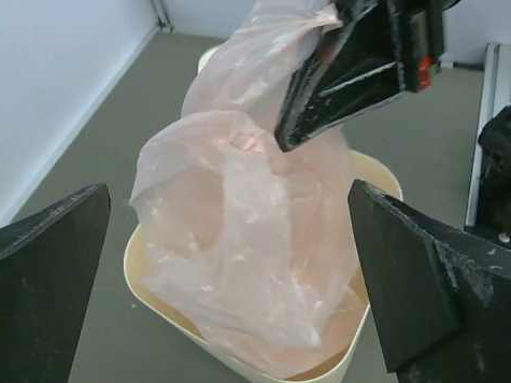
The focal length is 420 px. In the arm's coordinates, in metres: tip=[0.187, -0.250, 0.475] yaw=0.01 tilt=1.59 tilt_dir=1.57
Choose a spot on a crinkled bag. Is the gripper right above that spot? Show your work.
Crinkled bag: at (245, 221)
Where the gripper would land: (269, 299)
Gap right in the image ≈ -0.005 m
Gap up in the image ≈ 0.027 m
Image right, in the arm's axes = (cos(yaw), sin(yaw)) = (cos(0.01), sin(0.01)) = (1.000, 0.010)
Image up, in the arm's axes = (-sin(yaw), cos(yaw)) = (-0.010, 1.000)
Move = gap right * image right + gap up * image up = -0.005 * (1.000, 0.010) + 0.027 * (-0.010, 1.000) = (-0.005, 0.027) m
Target = tip + move = (0.187, -0.250) + (-0.005, 0.027) = (0.182, -0.223) m
Distance to move = sqrt((-0.005)^2 + 0.027^2) = 0.027 m
Lined up (within 0.02 m)? 0.027 >= 0.02, so no
